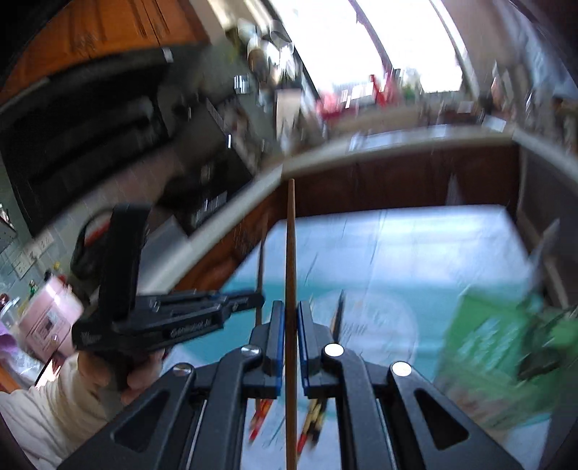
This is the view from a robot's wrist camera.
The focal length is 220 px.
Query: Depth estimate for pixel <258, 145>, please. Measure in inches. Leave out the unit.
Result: 44.9
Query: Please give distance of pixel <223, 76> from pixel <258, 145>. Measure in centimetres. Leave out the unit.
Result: 47.6
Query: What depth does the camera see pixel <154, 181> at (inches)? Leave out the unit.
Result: 38.2
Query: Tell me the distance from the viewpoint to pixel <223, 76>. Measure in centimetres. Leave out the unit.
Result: 90.8
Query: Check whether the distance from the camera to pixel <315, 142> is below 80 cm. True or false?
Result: False
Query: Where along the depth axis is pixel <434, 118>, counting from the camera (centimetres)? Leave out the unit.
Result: 85.4
